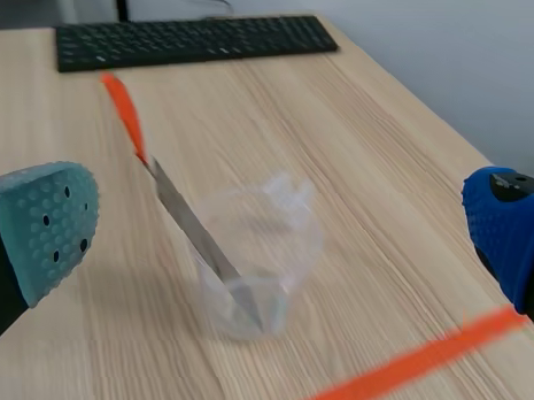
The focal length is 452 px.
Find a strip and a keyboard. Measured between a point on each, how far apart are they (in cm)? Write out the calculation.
Strip: at (373, 386), depth ~ 33.1 cm
Keyboard: at (195, 39), depth ~ 68.0 cm
Difference in the image plane ~ 42.7 cm
Depth difference = 68.0 - 33.1 = 34.9 cm
Distance = sqrt(difference in the image plane**2 + depth difference**2) = sqrt(42.7**2 + 34.9**2) = 55.1 cm
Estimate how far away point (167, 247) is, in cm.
40.1
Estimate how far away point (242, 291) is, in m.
0.291
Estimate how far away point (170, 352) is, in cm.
32.9
